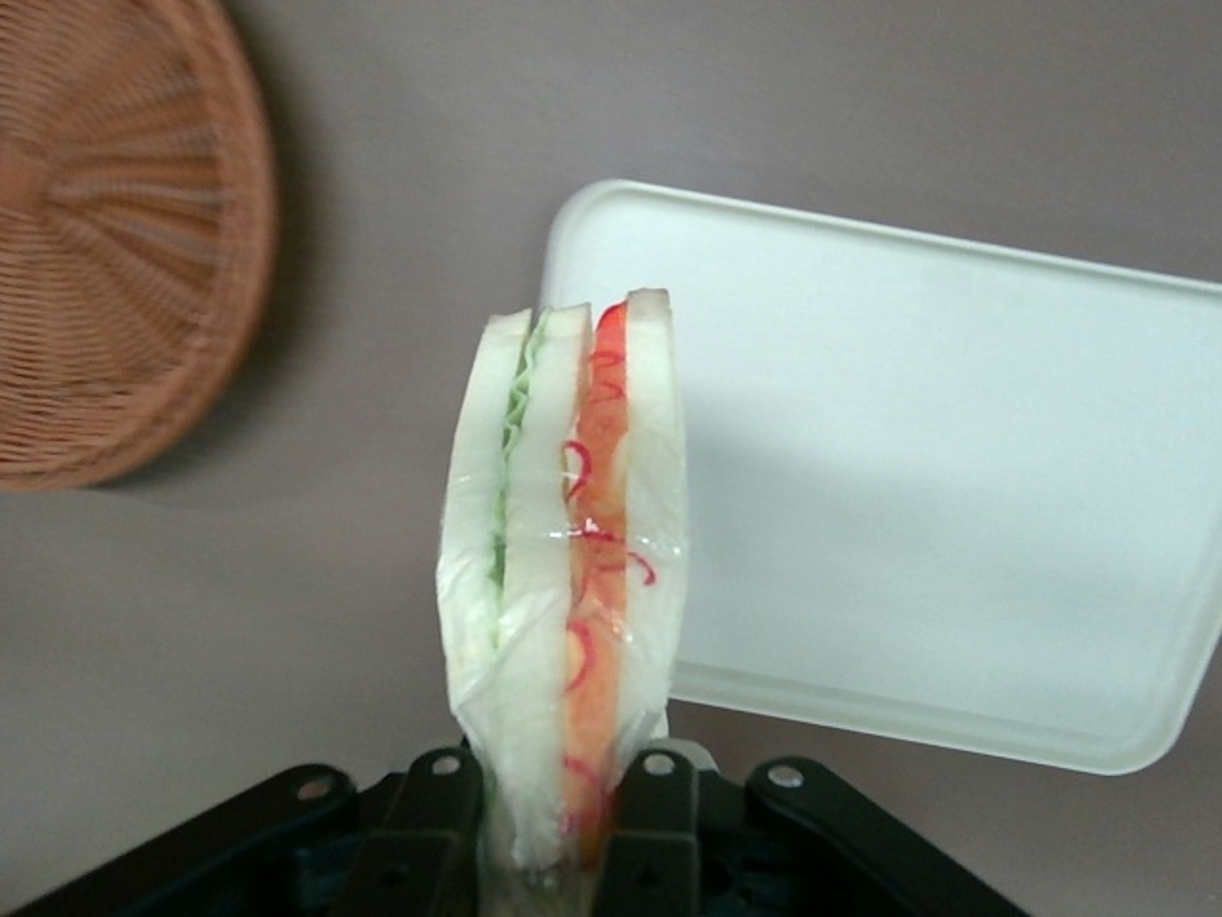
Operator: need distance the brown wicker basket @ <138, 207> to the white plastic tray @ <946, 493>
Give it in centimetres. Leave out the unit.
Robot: 43.4
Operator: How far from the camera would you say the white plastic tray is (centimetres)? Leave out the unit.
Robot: 38.7
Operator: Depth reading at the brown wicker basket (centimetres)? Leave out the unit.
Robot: 36.4
